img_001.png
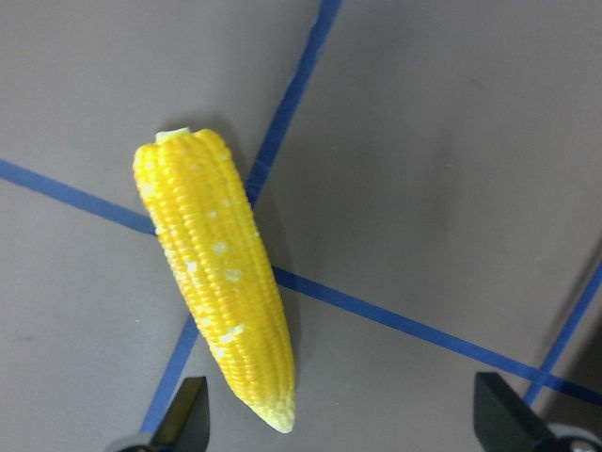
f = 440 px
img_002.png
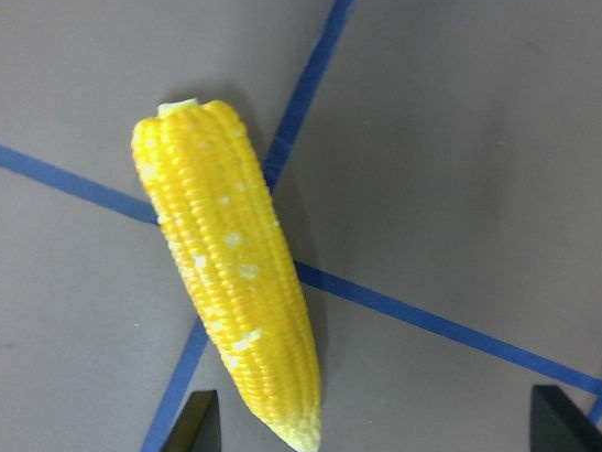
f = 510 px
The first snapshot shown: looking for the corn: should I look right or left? left
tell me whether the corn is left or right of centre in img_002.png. left
